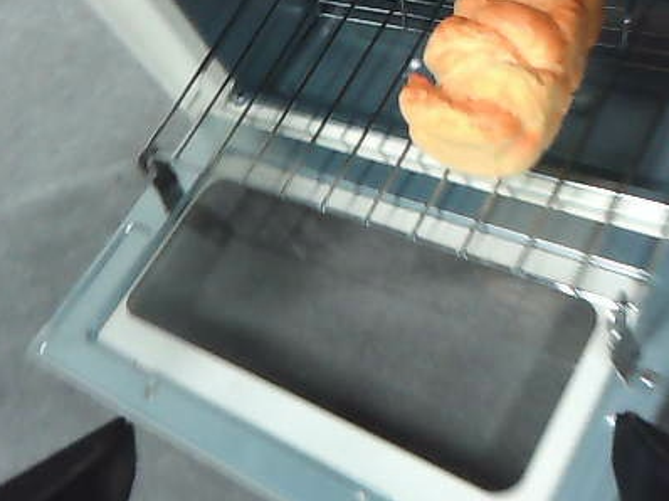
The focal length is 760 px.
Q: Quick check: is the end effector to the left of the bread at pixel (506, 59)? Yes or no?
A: Yes
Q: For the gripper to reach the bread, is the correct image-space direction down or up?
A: Up
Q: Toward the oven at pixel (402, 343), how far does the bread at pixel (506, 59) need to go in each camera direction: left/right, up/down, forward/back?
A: Left: 34mm / down: 113mm / forward: 94mm
